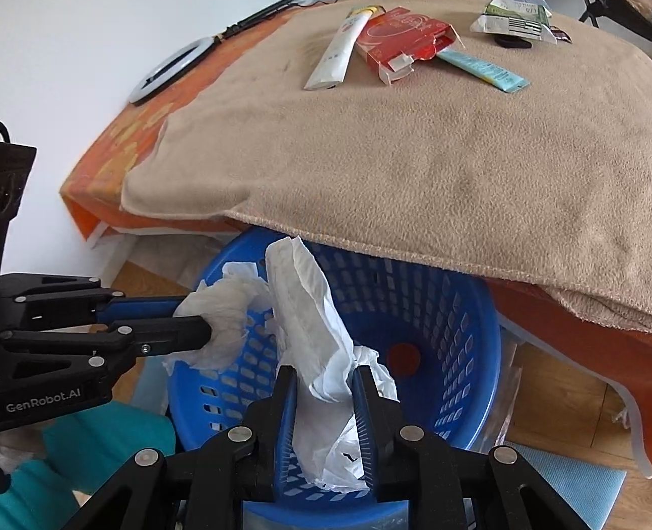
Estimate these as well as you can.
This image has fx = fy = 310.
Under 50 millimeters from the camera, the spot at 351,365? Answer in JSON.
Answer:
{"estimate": false}
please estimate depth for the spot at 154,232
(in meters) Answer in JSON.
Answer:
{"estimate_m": 0.553}
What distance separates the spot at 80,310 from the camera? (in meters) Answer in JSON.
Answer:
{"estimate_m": 0.132}
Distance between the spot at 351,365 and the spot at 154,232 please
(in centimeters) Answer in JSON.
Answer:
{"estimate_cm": 57.2}
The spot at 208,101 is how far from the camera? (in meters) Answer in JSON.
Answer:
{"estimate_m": 0.326}
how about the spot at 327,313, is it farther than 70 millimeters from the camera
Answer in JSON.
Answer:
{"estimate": true}
